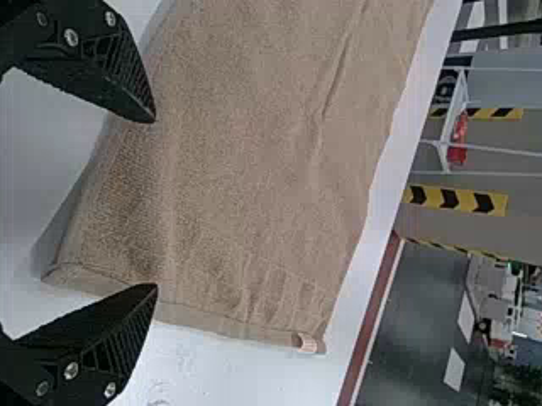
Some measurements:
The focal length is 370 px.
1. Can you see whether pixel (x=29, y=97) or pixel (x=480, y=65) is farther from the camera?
pixel (x=480, y=65)
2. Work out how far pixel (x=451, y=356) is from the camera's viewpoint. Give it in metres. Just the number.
5.69
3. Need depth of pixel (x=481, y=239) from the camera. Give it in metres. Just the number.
2.35
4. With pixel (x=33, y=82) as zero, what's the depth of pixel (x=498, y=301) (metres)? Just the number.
6.83
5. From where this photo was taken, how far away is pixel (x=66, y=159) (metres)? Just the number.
0.20
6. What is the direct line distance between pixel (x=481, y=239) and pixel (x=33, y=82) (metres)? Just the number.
2.66
